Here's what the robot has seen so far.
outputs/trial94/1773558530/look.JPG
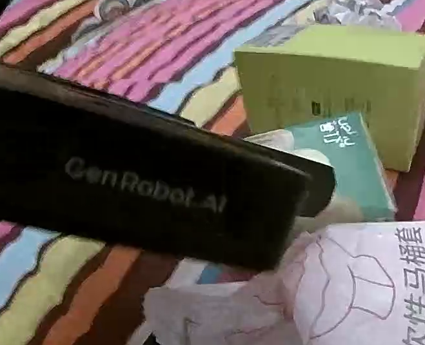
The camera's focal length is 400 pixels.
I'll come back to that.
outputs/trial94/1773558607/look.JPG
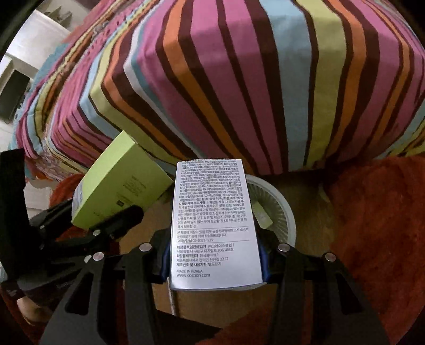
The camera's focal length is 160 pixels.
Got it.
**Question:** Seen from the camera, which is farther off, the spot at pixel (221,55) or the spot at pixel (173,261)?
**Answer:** spot at pixel (221,55)

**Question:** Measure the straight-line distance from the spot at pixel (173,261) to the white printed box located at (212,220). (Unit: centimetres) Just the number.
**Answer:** 3.3

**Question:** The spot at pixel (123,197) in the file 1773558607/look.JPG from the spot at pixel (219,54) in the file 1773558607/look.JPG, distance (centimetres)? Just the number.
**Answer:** 14.2

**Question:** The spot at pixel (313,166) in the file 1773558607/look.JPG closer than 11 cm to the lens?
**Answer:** No.

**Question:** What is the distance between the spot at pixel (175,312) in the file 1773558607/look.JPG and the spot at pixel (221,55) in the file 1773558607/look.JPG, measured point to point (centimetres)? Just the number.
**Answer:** 85.1

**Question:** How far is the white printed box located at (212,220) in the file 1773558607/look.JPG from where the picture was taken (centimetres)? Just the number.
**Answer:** 9.3

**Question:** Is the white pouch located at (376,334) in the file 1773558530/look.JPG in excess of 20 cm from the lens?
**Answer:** No.

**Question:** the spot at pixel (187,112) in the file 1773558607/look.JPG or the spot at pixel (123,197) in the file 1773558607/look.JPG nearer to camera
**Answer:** spot at pixel (123,197) in the file 1773558607/look.JPG

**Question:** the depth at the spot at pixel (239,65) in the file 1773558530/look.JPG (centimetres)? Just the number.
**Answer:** 19.4

